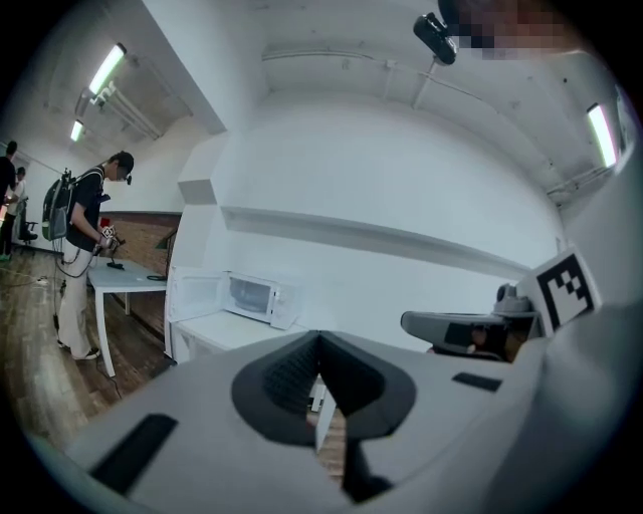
- camera to the microwave near (258, 299) distance pls
In centimeters, please.
- The depth is 99.7 cm.
- So how far is the spot at pixel (426, 346) from the microwave near (258, 299) in centimeters?
- Close to 138.1 cm.
- Give an estimate of the distance between the spot at pixel (342, 131) and the spot at pixel (348, 230). In centimeters, please.
- My estimate is 87.0 cm.
- Distance of the spot at pixel (426, 346) from camera < 200 cm?
- Yes.
- Tell me how far into the scene the spot at pixel (261, 231) sits, measured from the camera. In centimeters, please.
- 115.1 cm or so.
- Estimate the camera's range to the spot at pixel (372, 282). In centimeters, please.
- It's roughly 107.7 cm from the lens.
- What's the depth of the spot at pixel (348, 230) in this frame in centimeters?
- It's about 112.8 cm away.
- How far apart are the spot at pixel (249, 261) and the spot at pixel (372, 282) in real space, point to point in centimeters?
- Around 95.0 cm.
